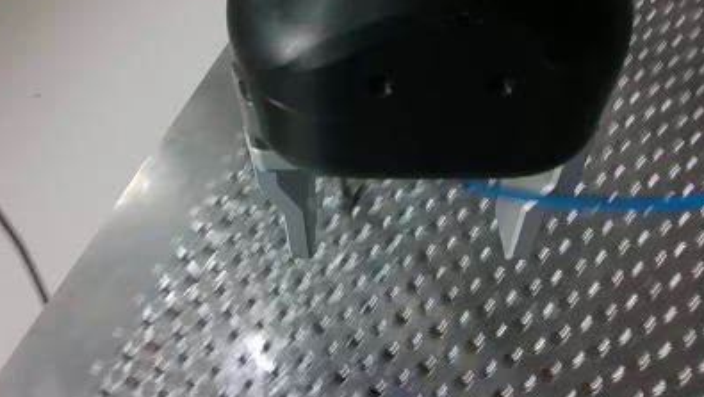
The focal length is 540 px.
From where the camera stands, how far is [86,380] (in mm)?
287

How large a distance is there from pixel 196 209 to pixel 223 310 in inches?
2.75

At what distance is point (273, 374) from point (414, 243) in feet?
0.35

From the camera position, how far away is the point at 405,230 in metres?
0.32

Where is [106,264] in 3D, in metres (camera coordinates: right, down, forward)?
(-0.144, 0.039, 0.321)

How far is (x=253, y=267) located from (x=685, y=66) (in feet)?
1.02

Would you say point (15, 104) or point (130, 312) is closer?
point (130, 312)

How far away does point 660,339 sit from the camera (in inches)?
10.80

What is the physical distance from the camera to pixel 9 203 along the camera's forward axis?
35.5cm

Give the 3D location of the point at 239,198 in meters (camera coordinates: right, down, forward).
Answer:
(-0.070, 0.000, 0.338)

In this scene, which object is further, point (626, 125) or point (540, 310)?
point (626, 125)

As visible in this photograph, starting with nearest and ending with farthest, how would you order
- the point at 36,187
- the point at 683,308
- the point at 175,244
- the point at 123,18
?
the point at 683,308
the point at 175,244
the point at 36,187
the point at 123,18

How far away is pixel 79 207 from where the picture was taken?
34.8 centimetres

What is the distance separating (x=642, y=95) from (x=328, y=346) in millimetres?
257

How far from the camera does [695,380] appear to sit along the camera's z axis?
0.862 feet

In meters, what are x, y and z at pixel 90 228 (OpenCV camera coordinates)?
(-0.161, 0.019, 0.338)

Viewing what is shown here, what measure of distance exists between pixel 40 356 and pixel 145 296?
0.06 meters

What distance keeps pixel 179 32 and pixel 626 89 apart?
0.33 metres

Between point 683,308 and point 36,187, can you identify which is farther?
point 36,187

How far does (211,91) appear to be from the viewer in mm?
383

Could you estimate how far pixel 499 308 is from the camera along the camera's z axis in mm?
289

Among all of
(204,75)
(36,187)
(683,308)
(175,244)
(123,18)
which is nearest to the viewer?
(683,308)

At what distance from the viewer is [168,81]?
0.40m
